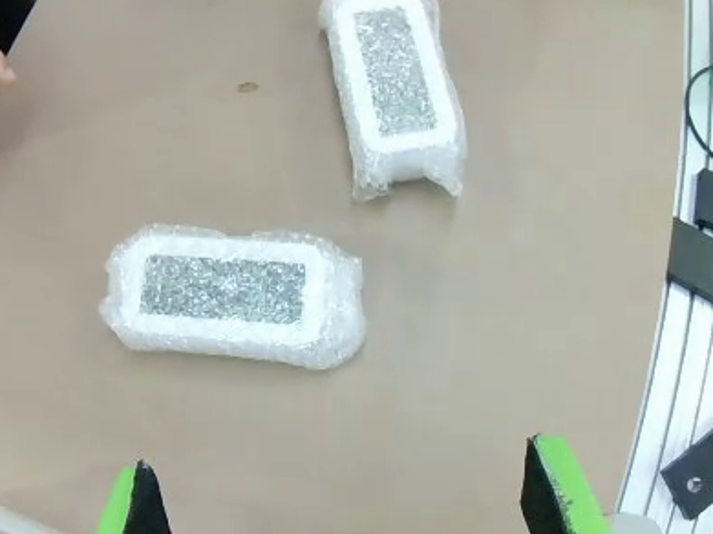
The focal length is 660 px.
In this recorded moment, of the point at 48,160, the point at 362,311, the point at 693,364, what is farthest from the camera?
the point at 693,364

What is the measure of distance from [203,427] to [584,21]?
0.46m

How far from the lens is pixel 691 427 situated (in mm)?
589

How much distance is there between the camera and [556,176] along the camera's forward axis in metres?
0.50

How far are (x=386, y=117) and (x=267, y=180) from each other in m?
0.11

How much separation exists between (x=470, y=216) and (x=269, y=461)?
0.758 ft

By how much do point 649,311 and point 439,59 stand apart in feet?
0.81

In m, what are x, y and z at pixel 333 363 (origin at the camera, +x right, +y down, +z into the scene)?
(-0.015, 0.064, 0.441)

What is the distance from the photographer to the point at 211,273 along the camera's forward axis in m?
0.43

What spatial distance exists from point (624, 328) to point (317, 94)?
0.30 meters

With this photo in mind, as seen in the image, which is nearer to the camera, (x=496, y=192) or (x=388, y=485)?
(x=388, y=485)

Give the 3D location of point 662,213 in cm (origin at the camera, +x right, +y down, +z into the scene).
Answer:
(24.6, -4.4, 49.1)

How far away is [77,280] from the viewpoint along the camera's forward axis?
48.0 centimetres

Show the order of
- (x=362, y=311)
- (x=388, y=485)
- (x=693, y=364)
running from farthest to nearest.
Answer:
(x=693, y=364), (x=362, y=311), (x=388, y=485)

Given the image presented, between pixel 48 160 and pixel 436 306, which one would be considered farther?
pixel 48 160

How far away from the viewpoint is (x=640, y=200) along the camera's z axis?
494 millimetres

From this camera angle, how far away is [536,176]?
1.637ft

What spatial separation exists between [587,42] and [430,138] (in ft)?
0.66

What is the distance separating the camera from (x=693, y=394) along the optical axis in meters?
0.60

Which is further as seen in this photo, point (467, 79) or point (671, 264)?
point (671, 264)

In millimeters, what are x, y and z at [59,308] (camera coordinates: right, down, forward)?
(-229, 31, 475)

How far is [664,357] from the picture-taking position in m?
0.61

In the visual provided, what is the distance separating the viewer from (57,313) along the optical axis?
0.47m
